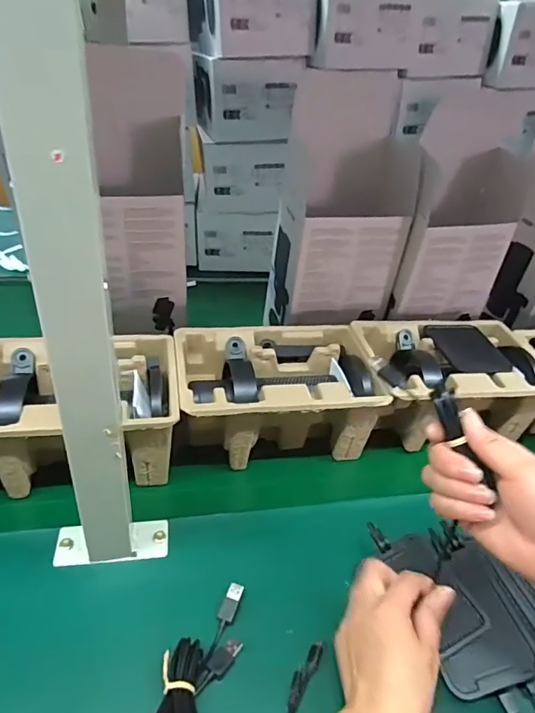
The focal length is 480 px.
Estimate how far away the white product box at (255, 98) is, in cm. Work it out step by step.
Edge pixels: (193, 68), (304, 68)
True span ≈ 18.2 cm
Span in pixels = 304 - 193 = 111 px
Distance from the camera = focal length × true span / span in pixels = 480 × 18.2 / 111 = 78.7 cm
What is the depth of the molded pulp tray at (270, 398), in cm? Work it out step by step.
Edge pixels: (178, 401), (391, 395)
True span ≈ 25.5 cm
Span in pixels = √((391 - 178)² + (401 - 395)²) = 213 px
Distance from the camera = focal length × true span / span in pixels = 480 × 25.5 / 213 = 57.5 cm
